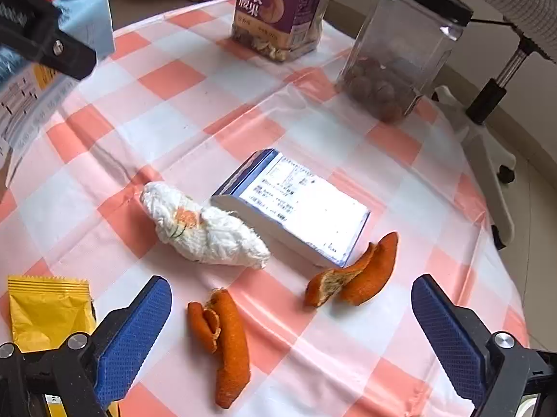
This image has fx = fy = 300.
Which way the crumpled white tissue moves to reach the yellow wrapper, left or right in the image: left.
Sliding the crumpled white tissue over to the yellow wrapper would move it in the image in this vertical direction: down.
